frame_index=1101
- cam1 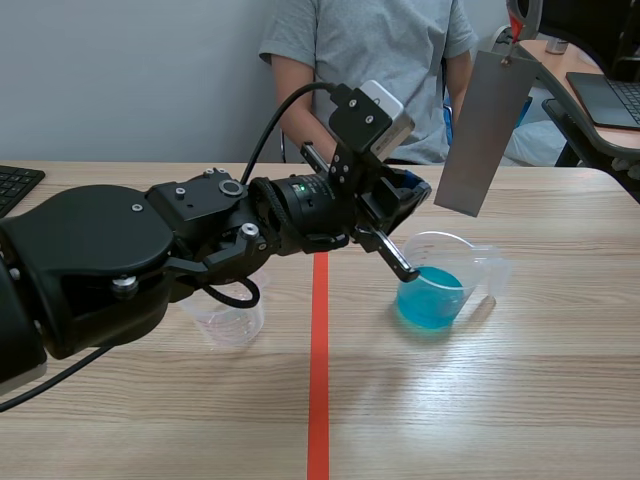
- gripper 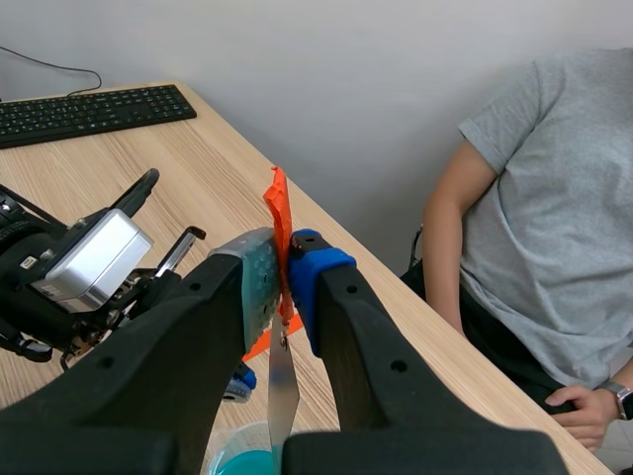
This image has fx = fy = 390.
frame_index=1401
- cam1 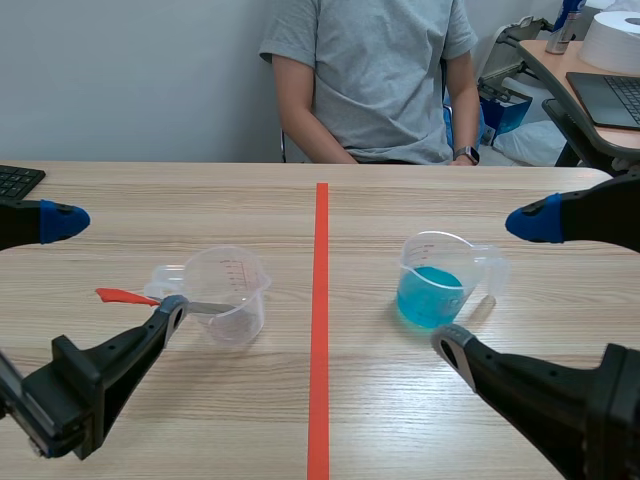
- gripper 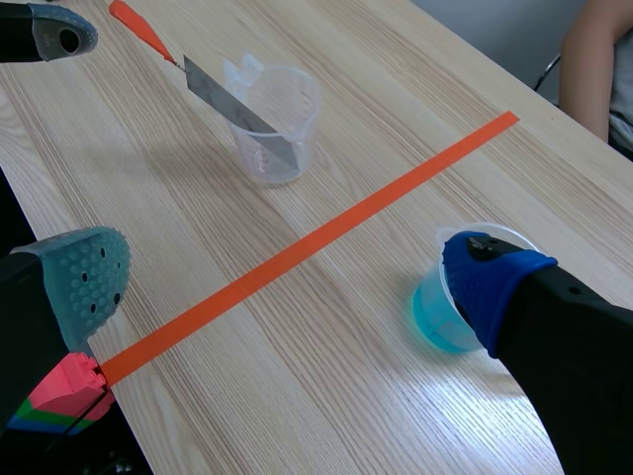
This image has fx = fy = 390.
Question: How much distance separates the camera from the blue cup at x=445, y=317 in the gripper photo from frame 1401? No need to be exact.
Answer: Somewhere near 0.29 m.

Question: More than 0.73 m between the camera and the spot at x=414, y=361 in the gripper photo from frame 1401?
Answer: no

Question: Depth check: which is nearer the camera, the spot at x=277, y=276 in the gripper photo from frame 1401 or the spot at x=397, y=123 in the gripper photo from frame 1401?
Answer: It looks like the spot at x=277, y=276 in the gripper photo from frame 1401 is nearer.

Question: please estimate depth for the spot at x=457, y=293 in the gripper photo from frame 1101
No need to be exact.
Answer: The depth is 0.74 m.

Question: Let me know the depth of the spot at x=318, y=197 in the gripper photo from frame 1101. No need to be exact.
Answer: Around 1.09 m.

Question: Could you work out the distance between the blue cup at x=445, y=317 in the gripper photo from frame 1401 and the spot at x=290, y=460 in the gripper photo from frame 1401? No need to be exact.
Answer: Approximately 0.16 m.

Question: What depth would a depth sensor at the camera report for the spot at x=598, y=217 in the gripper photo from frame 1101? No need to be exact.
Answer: It's roughly 0.66 m from the lens.

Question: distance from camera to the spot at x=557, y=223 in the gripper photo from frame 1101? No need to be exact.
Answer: 0.68 m, roughly.

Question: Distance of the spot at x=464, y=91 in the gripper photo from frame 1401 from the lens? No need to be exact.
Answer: I'd say 0.51 m.

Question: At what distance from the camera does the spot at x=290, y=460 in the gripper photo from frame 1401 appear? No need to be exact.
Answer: The depth is 0.29 m.

